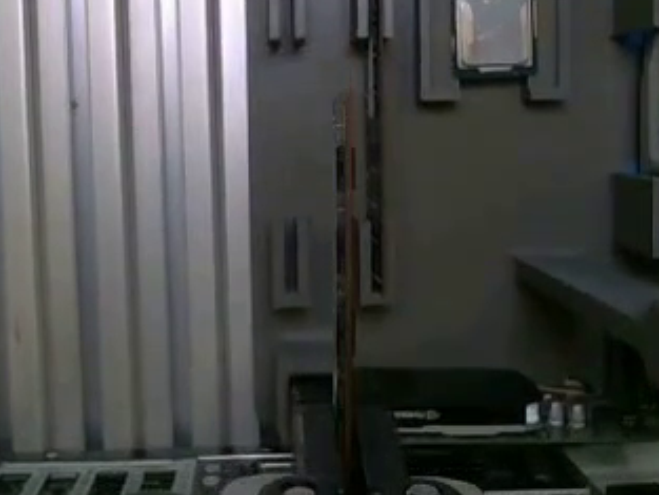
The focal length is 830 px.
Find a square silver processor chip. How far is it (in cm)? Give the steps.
Pixel: (495, 22)
Edge pixels: (455, 31), (533, 31)
Span in the image = 533 - 455 = 78 px
True span ≈ 3.3 cm
Depth = focal length × true span / span in the image = 830 × 3.3 / 78 = 35.1 cm
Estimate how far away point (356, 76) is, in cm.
35.7
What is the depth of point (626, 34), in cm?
35.2
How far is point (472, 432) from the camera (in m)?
0.295
